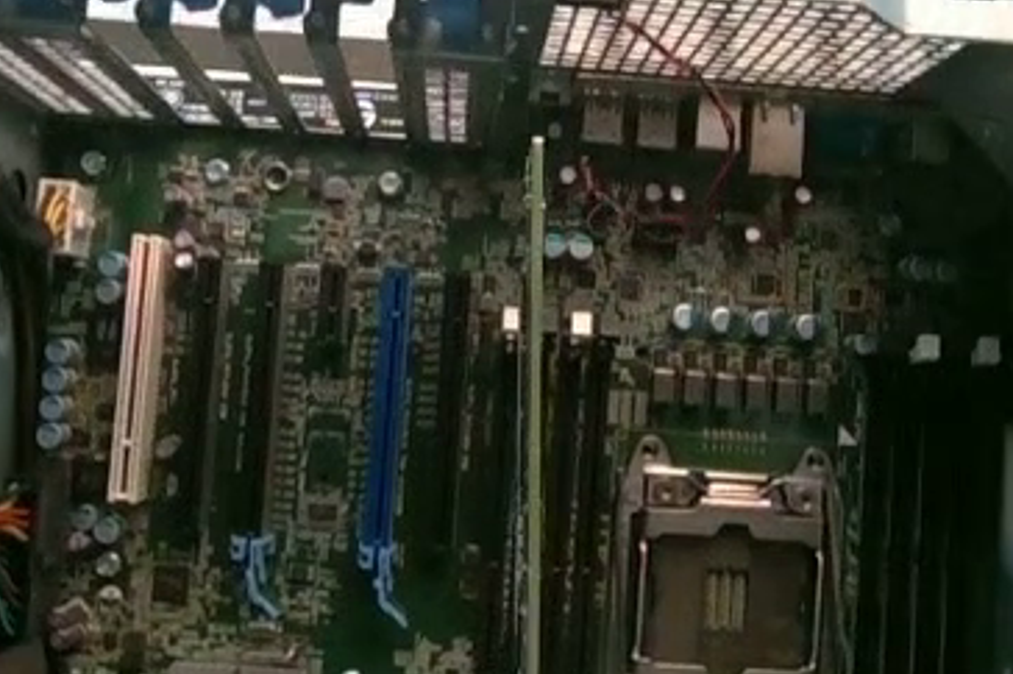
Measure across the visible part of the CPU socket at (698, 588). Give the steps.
Physical size: about 7.1 cm
Edge pixels: (619, 583), (833, 597)
Size in pixels = sqrt((833 - 619)^2 + (597 - 583)^2) = 214 px
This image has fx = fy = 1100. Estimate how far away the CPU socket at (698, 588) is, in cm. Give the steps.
Depth = focal length * physical size / size in pixels = 1100 * 7.1 / 214 = 36.5 cm
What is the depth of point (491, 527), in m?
0.363
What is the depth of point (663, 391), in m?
0.365
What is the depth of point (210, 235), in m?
0.369
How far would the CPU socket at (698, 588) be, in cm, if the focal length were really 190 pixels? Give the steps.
Depth = focal length * physical size / size in pixels = 190 * 7.1 / 214 = 6.3 cm
